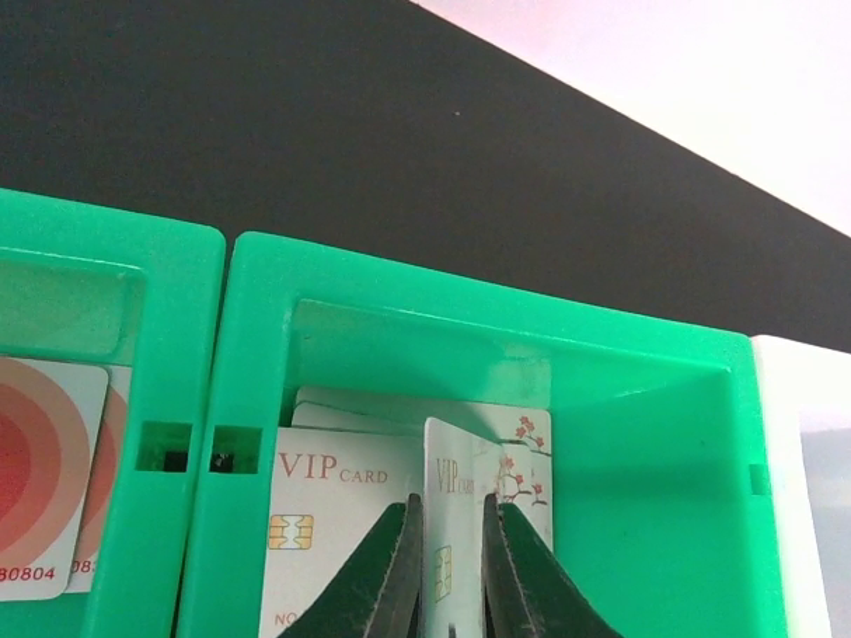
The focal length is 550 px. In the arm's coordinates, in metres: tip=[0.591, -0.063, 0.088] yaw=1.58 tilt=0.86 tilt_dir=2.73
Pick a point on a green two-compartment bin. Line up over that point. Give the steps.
Green two-compartment bin: at (665, 529)
Where the gripper would land: (355, 526)
Error right in the picture ≈ 0.068 m
Error up in the picture ≈ -0.001 m
Picture right, in the arm's axes = (cos(yaw), sin(yaw)) = (cos(1.58), sin(1.58)) = (-0.009, 1.000)
Picture up, in the arm's axes = (-sin(yaw), cos(yaw)) = (-1.000, -0.009)
Move = error right * picture right + error up * picture up = 0.068 * (-0.009, 1.000) + (-0.001) * (-1.000, -0.009) = (0.000, 0.068) m
Target = tip + move = (0.591, -0.063) + (0.000, 0.068) = (0.591, 0.005) m
Length of the move = sqrt(0.000^2 + 0.068^2) = 0.068 m
Lined up before moving (within 0.02 m)? 0.068 >= 0.02, so no
